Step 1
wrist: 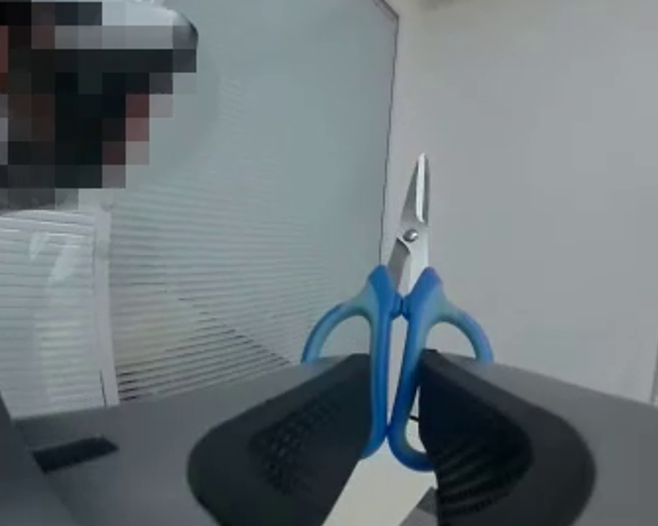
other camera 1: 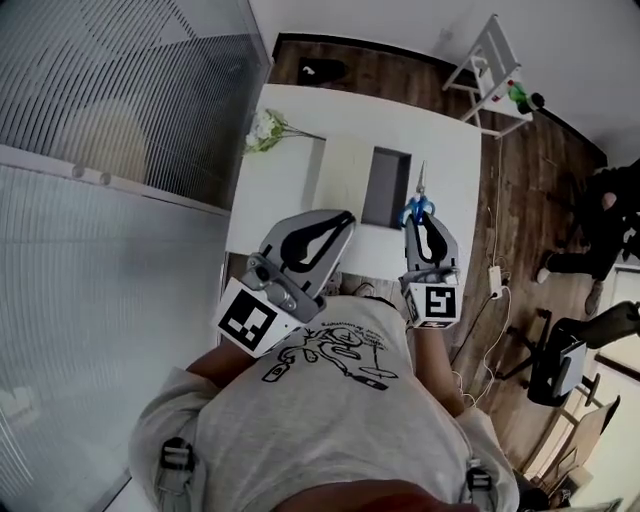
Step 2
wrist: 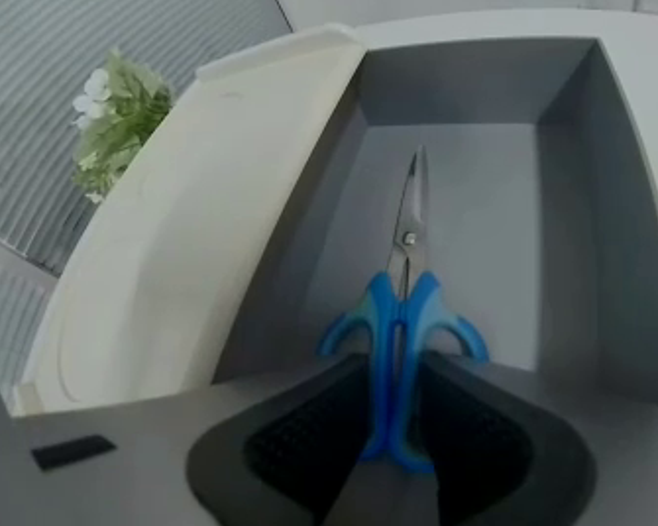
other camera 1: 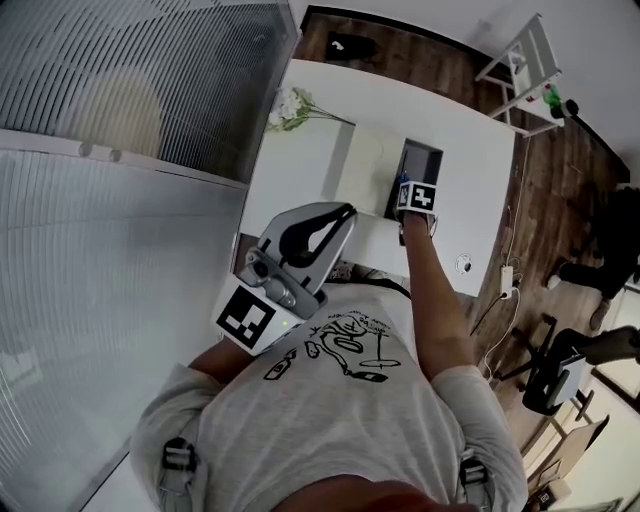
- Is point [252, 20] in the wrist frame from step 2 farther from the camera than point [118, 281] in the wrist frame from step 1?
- Yes.
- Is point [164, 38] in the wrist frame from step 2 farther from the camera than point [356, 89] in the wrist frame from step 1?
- No.
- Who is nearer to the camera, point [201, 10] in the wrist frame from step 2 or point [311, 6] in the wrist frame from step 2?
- Point [201, 10] in the wrist frame from step 2.
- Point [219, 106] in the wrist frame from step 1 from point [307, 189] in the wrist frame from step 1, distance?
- 40.9 cm.
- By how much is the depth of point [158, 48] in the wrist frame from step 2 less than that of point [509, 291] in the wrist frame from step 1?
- 53.5 cm.
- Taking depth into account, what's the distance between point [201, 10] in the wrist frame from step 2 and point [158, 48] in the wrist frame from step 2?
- 20.2 cm.
